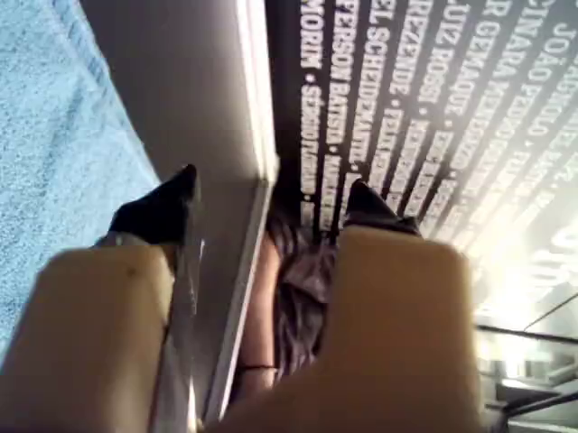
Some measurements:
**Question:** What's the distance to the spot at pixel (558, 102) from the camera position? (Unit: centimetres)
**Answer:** 66.9 centimetres.

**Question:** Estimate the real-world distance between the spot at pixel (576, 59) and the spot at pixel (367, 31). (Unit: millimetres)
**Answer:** 269 millimetres.

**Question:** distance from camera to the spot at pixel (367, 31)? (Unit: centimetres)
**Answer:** 61.7 centimetres.

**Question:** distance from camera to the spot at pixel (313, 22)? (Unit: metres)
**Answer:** 0.618 metres.

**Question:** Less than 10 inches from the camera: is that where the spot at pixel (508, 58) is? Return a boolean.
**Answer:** False

